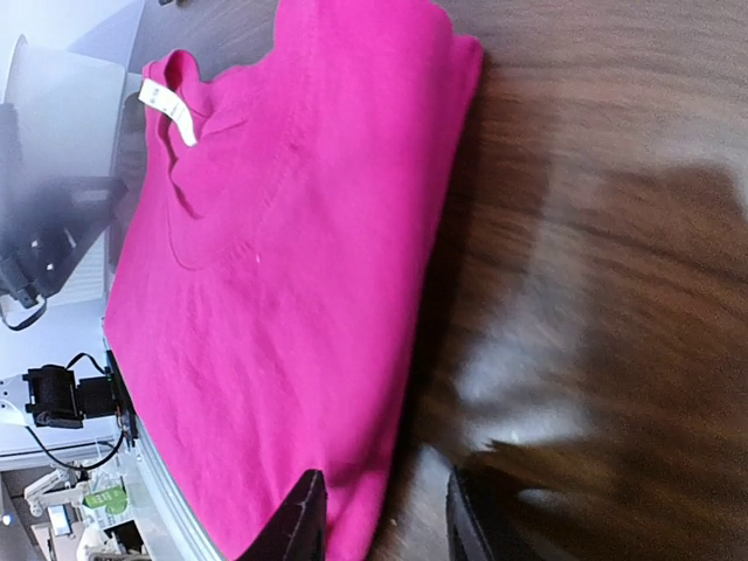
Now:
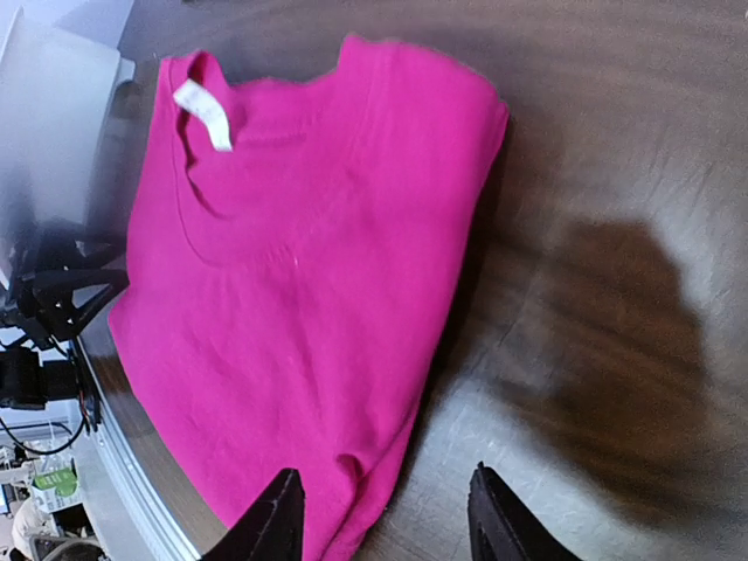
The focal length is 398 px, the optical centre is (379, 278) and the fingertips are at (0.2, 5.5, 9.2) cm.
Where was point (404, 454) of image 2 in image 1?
[393, 458]
